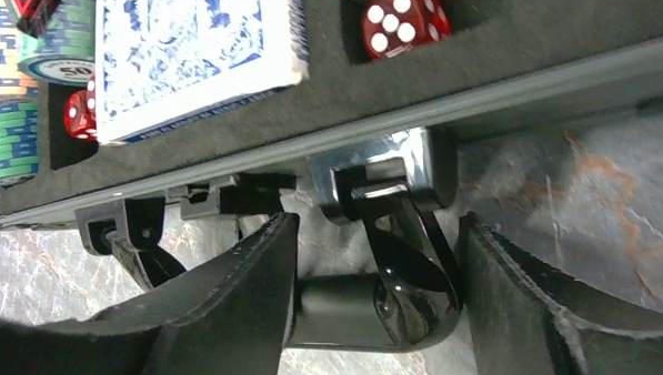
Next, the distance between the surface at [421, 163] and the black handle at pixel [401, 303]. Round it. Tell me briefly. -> ~5 centimetres
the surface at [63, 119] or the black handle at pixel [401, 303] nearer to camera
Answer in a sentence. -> That would be the black handle at pixel [401, 303].
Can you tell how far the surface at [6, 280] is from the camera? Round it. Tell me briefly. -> 36 centimetres, roughly.
